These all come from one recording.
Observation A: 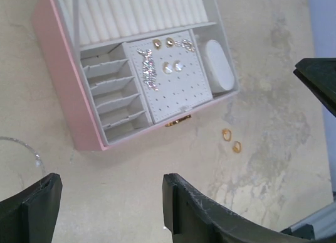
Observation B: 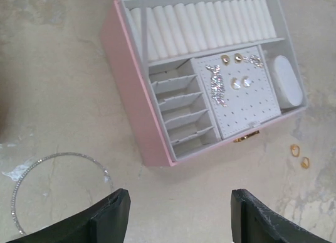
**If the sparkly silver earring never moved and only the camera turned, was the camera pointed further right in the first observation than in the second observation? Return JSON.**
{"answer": "yes"}

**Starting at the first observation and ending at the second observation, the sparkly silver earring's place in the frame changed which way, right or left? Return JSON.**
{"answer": "right"}

